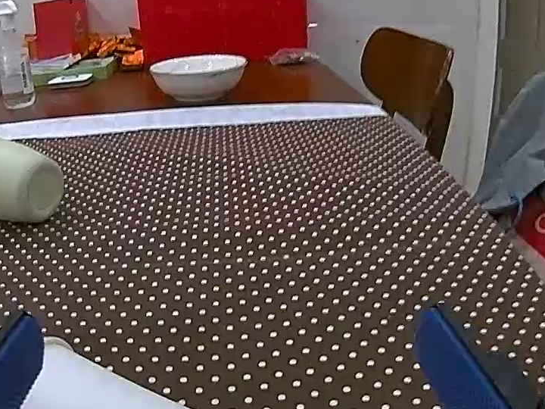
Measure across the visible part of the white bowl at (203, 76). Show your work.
Actual size ≈ 14.6 cm
Edges: (154, 78), (241, 78)
Size in the image = 241 - 154 = 87 px
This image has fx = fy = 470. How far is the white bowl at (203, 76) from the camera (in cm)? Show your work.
Distance = focal length * actual size / size in the image = 470 * 14.6 / 87 = 78.9 cm
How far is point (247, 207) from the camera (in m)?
0.420
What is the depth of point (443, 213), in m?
0.378
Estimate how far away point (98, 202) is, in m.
0.447
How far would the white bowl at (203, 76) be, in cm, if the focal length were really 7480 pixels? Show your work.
Distance = focal length * actual size / size in the image = 7480 * 14.6 / 87 = 1255.3 cm
